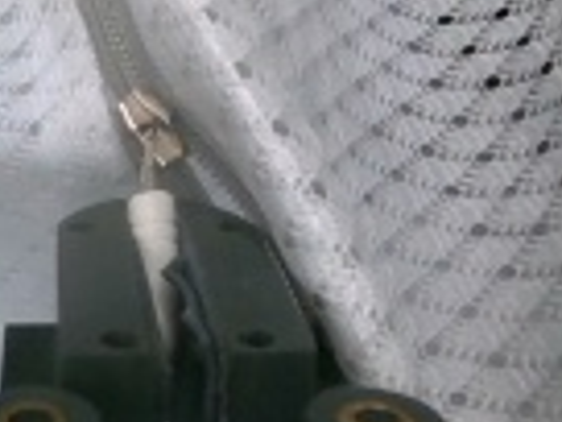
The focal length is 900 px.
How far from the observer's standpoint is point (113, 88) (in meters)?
0.108

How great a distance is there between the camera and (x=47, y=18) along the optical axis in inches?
4.55

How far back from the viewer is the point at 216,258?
9.0 centimetres

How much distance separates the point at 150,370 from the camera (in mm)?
77

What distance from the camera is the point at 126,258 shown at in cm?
9.0

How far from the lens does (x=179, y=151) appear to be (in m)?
0.103

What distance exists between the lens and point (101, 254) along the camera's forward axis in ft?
0.296

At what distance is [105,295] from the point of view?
8.3 cm

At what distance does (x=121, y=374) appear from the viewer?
0.076 m
